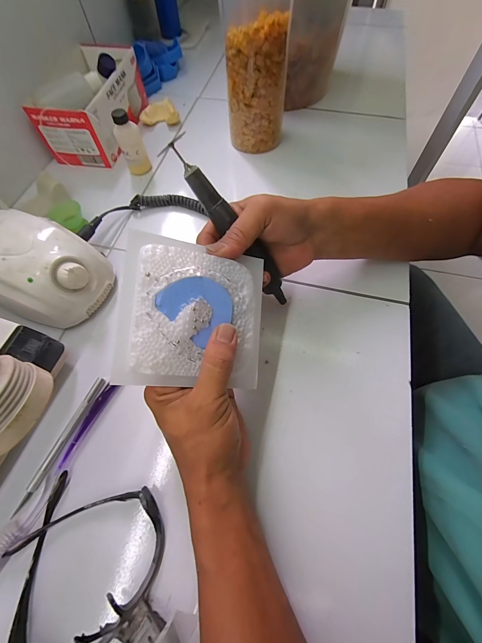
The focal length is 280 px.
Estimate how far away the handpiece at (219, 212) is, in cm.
27.8
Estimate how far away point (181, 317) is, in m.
0.230
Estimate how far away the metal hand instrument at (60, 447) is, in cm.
27.9
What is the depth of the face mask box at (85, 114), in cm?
48.3
